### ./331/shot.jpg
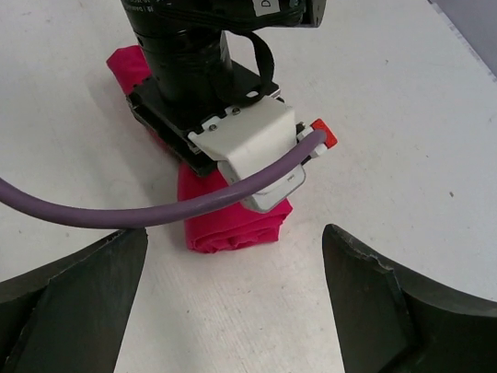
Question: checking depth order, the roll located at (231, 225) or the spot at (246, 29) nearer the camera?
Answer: The spot at (246, 29).

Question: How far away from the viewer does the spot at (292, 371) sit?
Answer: 31.6 centimeters.

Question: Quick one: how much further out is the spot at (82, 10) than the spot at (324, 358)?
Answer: 9.0 centimeters.

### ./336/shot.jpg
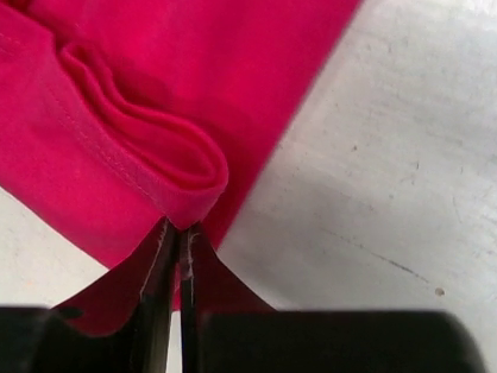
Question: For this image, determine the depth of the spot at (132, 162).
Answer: 16.1 centimeters.

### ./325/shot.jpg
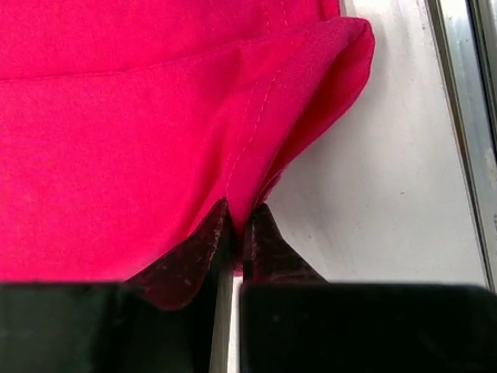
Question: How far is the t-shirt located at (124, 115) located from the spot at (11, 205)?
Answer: 7.6 centimeters.

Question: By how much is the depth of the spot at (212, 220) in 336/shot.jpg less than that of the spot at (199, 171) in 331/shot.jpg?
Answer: 8.1 centimeters.

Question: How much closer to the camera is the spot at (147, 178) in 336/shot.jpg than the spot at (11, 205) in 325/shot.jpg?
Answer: 4.7 centimeters.

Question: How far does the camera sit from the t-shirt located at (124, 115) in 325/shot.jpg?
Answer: 17.8 centimeters.

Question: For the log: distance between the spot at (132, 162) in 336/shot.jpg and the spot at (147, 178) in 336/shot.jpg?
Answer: 0.9 centimeters.

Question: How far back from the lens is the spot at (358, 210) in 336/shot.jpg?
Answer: 15.7 centimeters.

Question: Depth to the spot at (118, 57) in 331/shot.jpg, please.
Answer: 32.8 centimeters.

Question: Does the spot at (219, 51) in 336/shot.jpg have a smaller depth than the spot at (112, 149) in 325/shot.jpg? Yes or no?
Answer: Yes.

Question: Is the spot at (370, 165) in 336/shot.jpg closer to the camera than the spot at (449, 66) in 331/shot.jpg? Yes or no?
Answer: Yes.

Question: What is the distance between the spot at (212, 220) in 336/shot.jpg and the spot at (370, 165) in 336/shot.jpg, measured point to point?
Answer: 6.0 centimeters.

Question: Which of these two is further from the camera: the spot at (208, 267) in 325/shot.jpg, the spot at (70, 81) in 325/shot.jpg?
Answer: The spot at (70, 81) in 325/shot.jpg.

